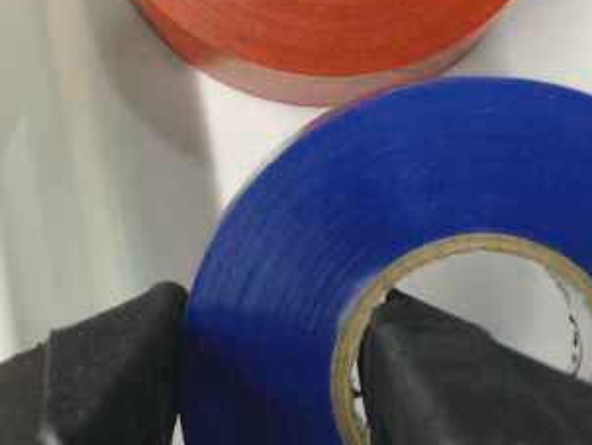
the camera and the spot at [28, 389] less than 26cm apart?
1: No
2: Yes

2: Yes

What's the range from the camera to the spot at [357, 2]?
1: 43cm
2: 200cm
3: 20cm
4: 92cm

3: 20cm

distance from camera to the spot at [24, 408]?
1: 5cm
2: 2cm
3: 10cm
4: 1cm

3: 10cm

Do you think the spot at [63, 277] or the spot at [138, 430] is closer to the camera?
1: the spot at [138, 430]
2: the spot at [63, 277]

1: the spot at [138, 430]

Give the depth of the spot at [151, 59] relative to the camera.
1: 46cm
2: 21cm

2: 21cm

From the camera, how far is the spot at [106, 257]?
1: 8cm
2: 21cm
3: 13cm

2: 21cm

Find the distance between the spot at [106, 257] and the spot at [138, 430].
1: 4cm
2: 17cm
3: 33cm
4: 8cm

4: 8cm

